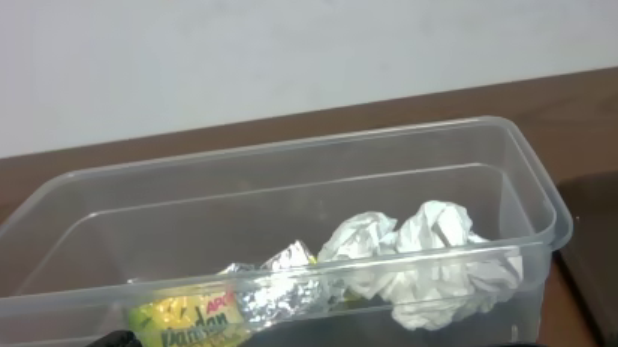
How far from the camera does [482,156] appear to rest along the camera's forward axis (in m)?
0.31

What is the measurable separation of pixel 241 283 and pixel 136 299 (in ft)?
0.17

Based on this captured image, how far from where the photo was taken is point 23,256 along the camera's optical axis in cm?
31.9

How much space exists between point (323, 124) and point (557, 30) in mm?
299

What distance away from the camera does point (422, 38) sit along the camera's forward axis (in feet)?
1.86

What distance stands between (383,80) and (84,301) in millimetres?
441

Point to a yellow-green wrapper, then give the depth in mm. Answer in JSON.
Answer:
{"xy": [189, 325], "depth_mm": 247}

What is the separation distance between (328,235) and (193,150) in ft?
0.95

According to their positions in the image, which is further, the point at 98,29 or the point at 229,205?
the point at 98,29

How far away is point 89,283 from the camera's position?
14.15 inches

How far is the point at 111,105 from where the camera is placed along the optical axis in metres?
0.65

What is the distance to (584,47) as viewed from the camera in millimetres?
552

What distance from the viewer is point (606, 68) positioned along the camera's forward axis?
562 mm

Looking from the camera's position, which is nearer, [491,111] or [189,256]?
[189,256]

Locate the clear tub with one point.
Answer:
[68,237]

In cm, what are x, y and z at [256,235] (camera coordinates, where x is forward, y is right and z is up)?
(36.7, -3.7, -4.6)

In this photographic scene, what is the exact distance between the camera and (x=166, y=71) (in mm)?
616

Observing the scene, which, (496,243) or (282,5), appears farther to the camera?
(282,5)

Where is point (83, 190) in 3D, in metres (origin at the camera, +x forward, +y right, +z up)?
(0.361, -0.156, -0.012)
